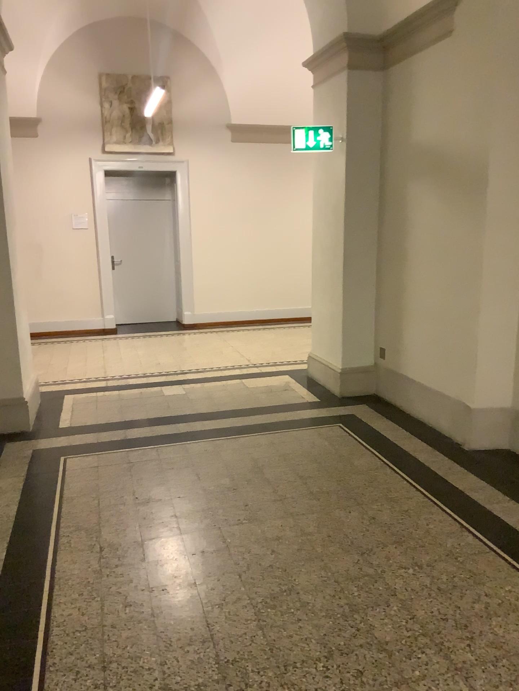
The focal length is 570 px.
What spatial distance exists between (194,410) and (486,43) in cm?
337

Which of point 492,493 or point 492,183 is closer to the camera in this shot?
point 492,493

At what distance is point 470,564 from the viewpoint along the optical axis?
2.63 metres

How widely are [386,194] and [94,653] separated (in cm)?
401

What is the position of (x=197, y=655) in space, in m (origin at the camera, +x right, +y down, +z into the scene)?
(-0.22, 1.16, 2.10)

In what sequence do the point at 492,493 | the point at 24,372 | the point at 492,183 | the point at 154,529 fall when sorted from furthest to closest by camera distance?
the point at 24,372
the point at 492,183
the point at 492,493
the point at 154,529

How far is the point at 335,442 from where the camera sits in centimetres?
413

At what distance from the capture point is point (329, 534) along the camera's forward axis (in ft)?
9.54

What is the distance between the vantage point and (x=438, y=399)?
170 inches

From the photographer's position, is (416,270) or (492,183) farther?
(416,270)

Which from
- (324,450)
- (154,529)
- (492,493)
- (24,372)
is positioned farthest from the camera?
(24,372)

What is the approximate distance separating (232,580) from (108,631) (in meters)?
0.57

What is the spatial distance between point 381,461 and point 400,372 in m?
1.27

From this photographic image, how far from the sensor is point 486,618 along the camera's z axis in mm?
2275

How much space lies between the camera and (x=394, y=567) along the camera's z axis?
2.62 m

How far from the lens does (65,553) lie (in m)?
2.75

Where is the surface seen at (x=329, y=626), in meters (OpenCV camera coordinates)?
(0.28, 1.13, 2.25)

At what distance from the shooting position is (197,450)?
13.1ft

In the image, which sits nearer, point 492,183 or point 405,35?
point 492,183

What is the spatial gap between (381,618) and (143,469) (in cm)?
187

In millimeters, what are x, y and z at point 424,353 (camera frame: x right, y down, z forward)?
(1296, 123, 4488)

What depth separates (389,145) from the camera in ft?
15.7

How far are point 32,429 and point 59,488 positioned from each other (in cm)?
113
